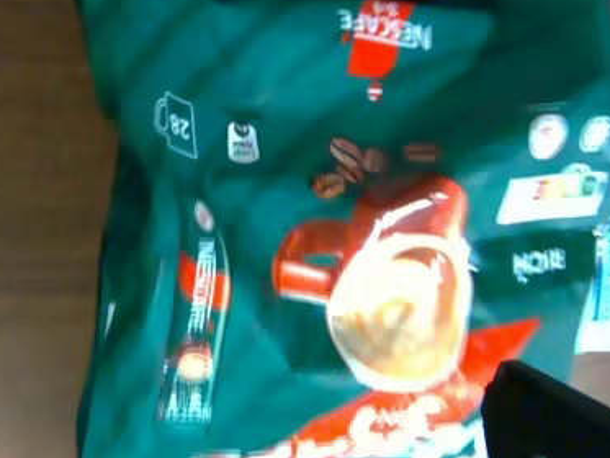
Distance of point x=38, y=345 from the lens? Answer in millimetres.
198 millimetres
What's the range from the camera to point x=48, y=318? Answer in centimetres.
19.8 centimetres
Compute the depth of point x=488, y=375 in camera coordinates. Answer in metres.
0.192 metres
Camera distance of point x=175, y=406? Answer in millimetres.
143 millimetres
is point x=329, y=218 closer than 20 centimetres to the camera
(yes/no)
yes
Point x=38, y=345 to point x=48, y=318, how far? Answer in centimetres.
1.2 centimetres
